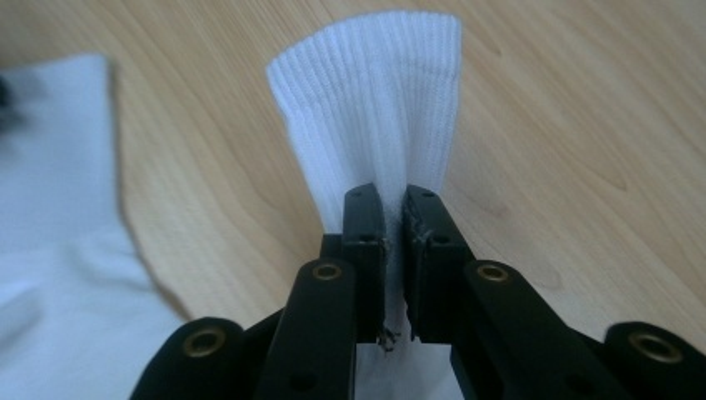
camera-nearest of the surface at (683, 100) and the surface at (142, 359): the surface at (142, 359)
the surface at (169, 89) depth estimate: 7.7 inches
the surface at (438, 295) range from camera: 3.1 inches
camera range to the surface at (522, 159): 7.4 inches
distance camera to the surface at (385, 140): 4.1 inches
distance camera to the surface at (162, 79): 7.8 inches
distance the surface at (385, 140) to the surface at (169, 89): 5.9 inches
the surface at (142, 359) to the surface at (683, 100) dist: 12.1 inches
